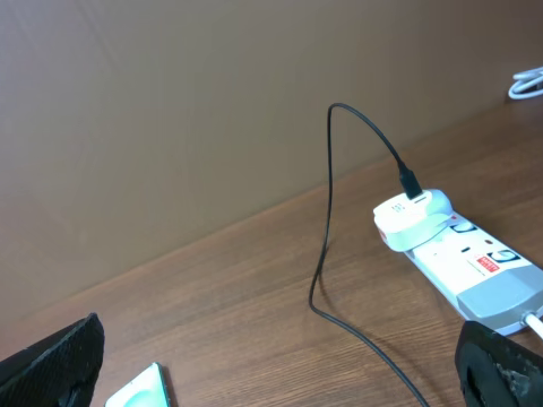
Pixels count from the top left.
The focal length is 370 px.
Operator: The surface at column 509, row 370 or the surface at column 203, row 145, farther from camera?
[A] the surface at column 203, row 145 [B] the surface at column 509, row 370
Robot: A
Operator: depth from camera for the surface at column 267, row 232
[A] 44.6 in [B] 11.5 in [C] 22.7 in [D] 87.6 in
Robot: C
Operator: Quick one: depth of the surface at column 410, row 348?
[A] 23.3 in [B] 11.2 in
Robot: B
